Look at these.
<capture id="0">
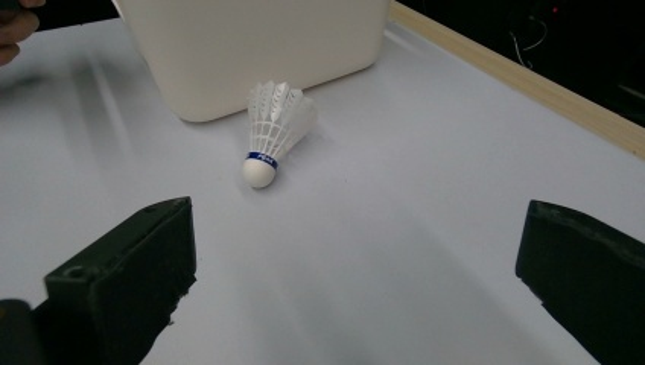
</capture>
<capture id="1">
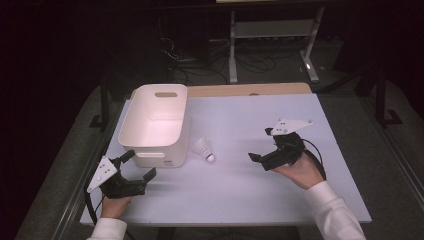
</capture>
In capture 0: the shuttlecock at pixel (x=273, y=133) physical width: 1.7 inches.
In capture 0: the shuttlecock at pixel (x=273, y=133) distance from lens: 10.3 inches.
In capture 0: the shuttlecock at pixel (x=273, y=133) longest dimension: 3.0 inches.
